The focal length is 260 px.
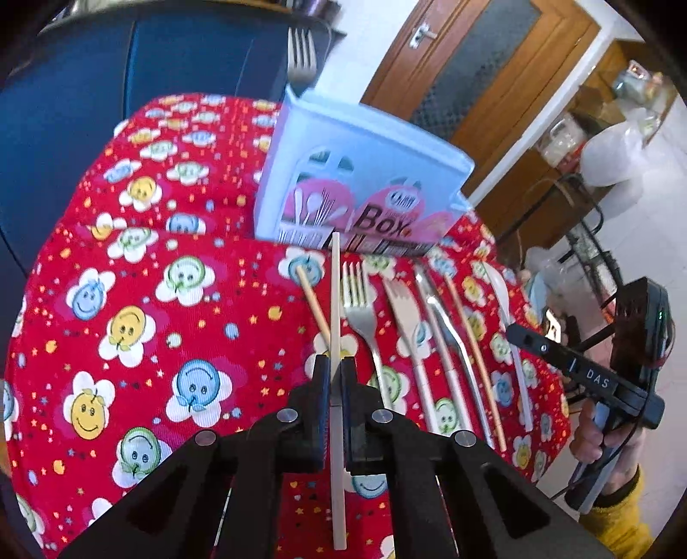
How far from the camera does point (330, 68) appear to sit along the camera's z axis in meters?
1.11

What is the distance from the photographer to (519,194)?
102.3 cm

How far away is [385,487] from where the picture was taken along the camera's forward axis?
0.13 meters

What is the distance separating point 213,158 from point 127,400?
0.774 ft

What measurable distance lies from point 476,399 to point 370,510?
12.6 cm

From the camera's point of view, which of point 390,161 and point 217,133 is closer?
point 390,161

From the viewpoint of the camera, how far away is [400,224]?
0.22m

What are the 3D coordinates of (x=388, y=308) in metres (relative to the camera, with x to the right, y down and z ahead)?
(0.041, 0.011, 0.208)

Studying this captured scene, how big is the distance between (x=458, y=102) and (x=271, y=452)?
1622 millimetres

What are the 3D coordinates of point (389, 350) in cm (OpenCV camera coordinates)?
(3.8, 4.1, 19.0)

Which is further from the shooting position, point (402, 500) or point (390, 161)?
point (390, 161)

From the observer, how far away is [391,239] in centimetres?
23.3

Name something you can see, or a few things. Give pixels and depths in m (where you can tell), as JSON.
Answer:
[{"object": "tan chopstick", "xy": [314, 301], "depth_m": 0.180}, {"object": "wooden door", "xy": [472, 78]}, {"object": "pale chopstick", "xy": [335, 301]}, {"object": "metal knife", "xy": [447, 327], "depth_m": 0.220}, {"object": "red cloth", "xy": [129, 323], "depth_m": 0.124}, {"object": "light blue utensil box", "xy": [365, 189], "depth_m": 0.178}]

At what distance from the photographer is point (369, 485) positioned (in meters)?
0.13

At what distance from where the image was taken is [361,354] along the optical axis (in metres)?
0.18

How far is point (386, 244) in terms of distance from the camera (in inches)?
9.38

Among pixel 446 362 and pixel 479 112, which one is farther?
pixel 479 112

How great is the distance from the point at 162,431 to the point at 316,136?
0.19m
